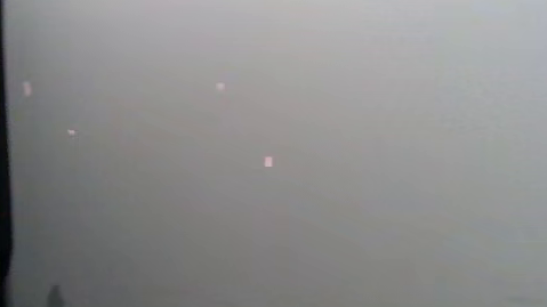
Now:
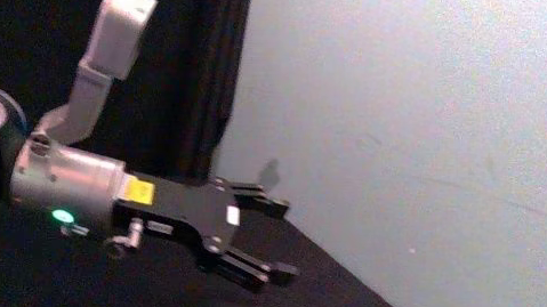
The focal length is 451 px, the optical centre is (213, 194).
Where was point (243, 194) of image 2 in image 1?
out of view
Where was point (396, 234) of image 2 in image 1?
out of view
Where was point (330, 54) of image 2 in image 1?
[78, 186]
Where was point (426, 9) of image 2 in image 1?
[134, 150]
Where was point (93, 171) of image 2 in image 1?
out of view
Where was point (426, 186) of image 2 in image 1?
[166, 296]
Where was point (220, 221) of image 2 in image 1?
out of view
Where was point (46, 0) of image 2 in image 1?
out of view
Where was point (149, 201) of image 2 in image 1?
out of view
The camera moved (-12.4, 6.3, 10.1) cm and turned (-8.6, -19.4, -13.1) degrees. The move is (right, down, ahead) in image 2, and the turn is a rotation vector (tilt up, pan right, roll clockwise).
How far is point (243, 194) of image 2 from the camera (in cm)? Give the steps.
Match in image 1: out of view, so can't triangulate
Depth by eye ≈ 39.5 cm
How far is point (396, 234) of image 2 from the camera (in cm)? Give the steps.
Match in image 1: out of view, so can't triangulate
Depth by eye ≈ 57.1 cm
